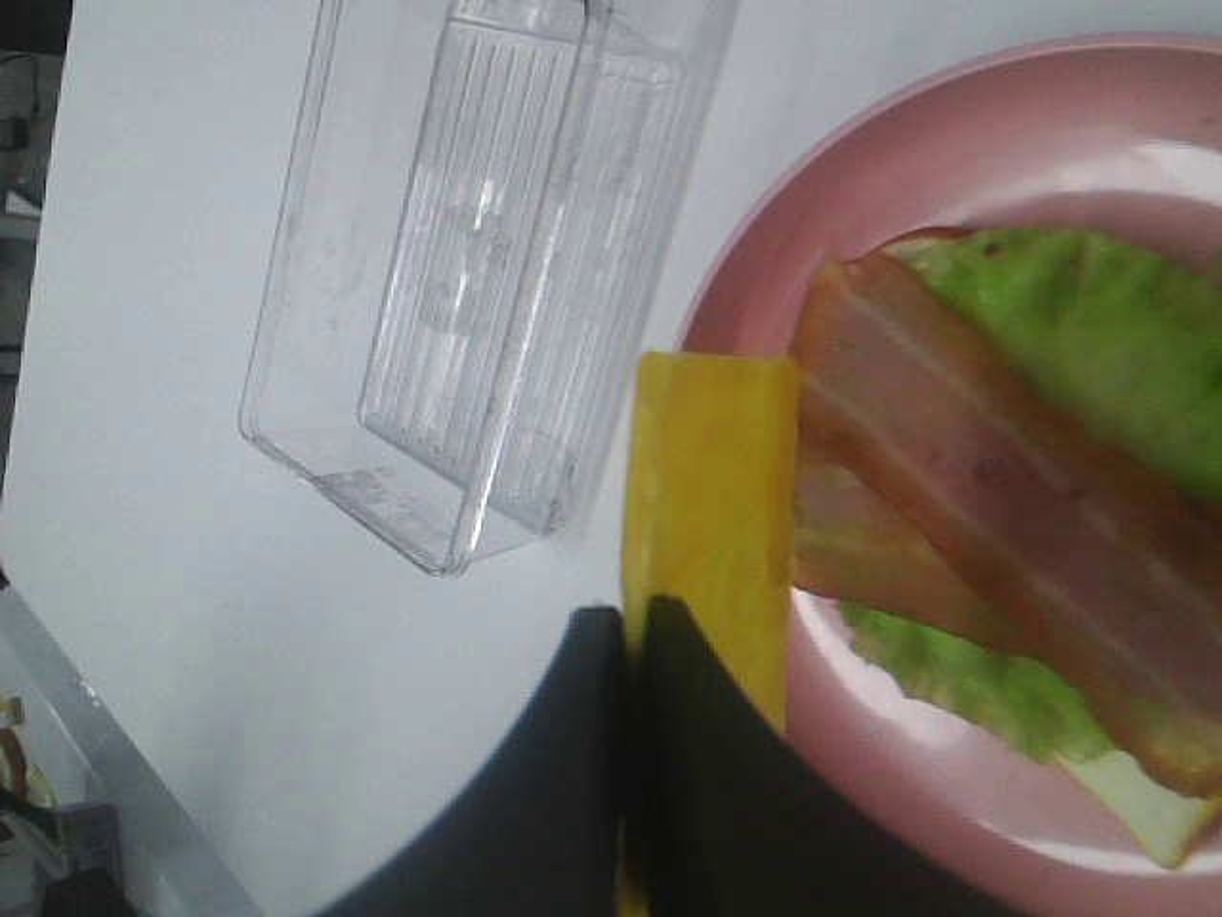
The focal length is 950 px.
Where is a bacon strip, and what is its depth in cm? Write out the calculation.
Pixel: (1062, 530)
Edge pixels: (968, 584), (1104, 444)
Apparent size = √((1104 - 968)² + (584 - 444)²) = 195 px
Actual size ≈ 4.2 cm
Distance = focal length × actual size / apparent size = 950 × 4.2 / 195 = 20.5 cm
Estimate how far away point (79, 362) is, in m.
0.58
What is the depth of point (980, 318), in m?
0.23
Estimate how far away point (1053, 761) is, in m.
0.23
